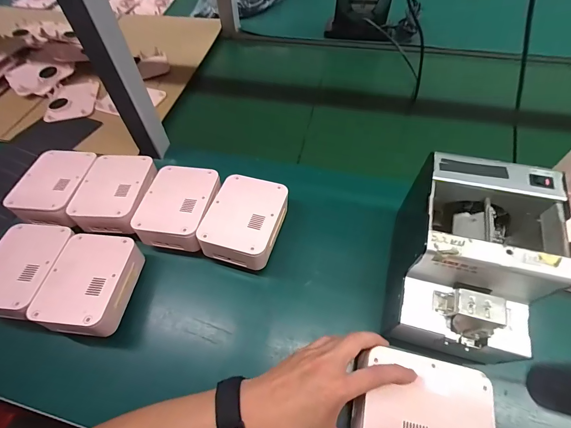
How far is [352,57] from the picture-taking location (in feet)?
2.66

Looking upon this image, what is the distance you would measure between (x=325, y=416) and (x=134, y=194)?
0.38 metres

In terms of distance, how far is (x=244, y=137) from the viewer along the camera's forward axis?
69.7cm

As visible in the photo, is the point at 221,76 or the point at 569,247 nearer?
the point at 569,247

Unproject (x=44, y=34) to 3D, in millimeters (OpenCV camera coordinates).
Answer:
(-585, -431, 742)

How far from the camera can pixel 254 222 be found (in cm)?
41.5

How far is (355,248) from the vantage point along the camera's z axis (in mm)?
606

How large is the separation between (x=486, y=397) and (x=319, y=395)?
0.568 ft

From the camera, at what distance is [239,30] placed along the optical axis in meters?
0.78

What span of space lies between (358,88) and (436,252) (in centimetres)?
67.5

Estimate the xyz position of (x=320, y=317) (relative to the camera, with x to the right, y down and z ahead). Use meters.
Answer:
(0.064, 0.197, 0.573)

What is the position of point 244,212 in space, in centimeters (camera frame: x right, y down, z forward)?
(-5.8, -0.1, 42.6)

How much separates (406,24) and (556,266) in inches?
26.47

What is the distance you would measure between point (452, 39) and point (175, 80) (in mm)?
830

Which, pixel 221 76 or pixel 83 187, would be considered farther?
pixel 221 76

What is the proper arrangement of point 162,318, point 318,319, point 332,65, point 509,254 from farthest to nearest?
point 332,65 → point 318,319 → point 162,318 → point 509,254

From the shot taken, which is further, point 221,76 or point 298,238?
point 221,76

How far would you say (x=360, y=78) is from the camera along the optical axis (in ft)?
2.77

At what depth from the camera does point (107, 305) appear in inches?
14.21

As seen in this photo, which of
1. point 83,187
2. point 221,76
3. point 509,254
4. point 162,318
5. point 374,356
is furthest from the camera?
point 221,76

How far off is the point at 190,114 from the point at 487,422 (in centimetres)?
64.3

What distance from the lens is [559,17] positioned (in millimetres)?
999

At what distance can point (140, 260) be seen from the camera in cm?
42.7
